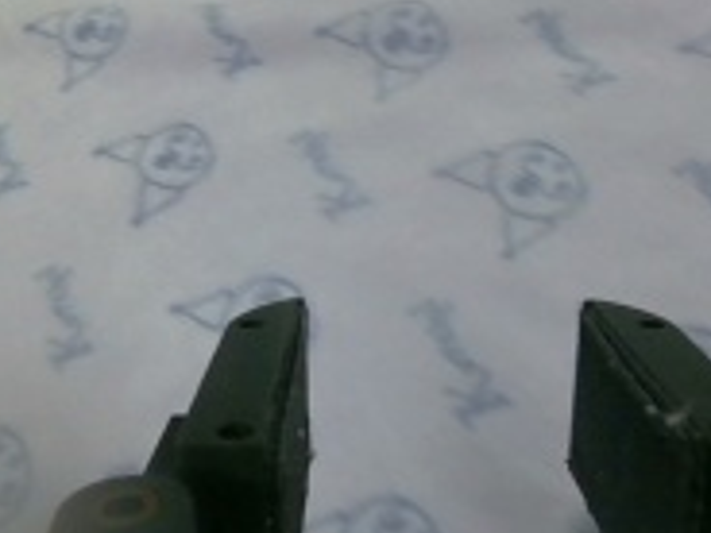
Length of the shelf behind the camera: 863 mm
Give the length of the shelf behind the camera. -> 863 mm
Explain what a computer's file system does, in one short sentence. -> A file system organizes how data is stored and found on a storage device.
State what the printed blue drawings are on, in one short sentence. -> The blue drawings are on a pale cloth-like surface.
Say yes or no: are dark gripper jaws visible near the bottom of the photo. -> Yes, they are.
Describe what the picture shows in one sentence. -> Two dark gripper jaws are held open over a pale surface printed with a repeating pattern of blue cartoon-like faces and squiggly figures.
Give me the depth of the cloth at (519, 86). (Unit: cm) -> 18.5
